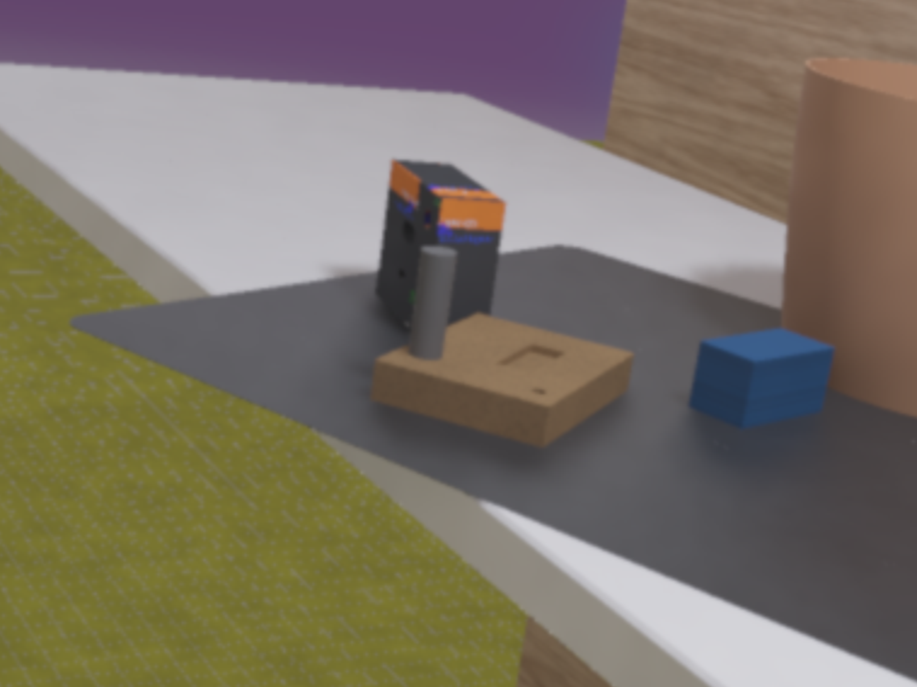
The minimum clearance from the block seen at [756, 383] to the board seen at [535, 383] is 3.2 cm.
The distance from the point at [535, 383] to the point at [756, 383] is 11.0 cm.
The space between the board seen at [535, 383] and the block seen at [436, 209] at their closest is 0.6 cm.
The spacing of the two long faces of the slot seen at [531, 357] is 1.8 cm.
